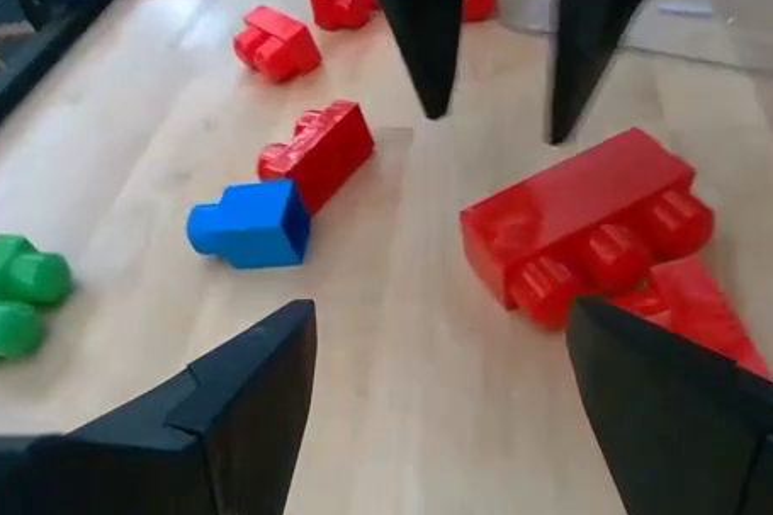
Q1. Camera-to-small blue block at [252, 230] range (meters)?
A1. 0.265 metres.

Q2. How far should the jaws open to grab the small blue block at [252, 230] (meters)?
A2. 0.042 metres.

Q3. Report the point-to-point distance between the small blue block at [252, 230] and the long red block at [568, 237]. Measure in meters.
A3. 0.145 metres.

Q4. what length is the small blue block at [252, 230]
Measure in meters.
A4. 0.062 metres.

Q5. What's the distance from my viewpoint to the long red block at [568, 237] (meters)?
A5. 0.224 metres.

